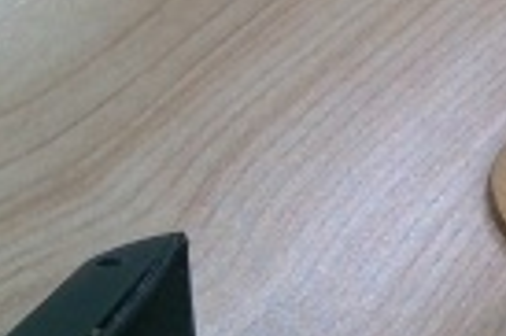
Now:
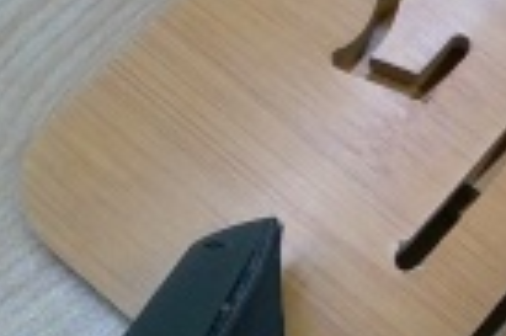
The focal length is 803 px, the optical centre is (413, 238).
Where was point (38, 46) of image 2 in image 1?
[269, 161]
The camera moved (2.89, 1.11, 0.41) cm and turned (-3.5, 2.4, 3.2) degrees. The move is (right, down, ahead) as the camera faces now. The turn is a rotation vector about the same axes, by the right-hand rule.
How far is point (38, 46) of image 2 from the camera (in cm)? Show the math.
In image 1: (269, 161)
Lens distortion: small
Without the rotation = (269, 161) rotated by (3.5, -2.4, -3.2) degrees = (227, 120)
Disparity in x = 227 - 38 = 189 px
Pixels from centre = 227 - 413 = -186 px
Depth = (focal length · move right - pixels from centre · move ahead) / disparity = (803 · 2.89 - (-186) · 0.41) / 189 = (2320.67 - (-76.26)) / 189 = 2396.93 / 189 = 12.7 cm
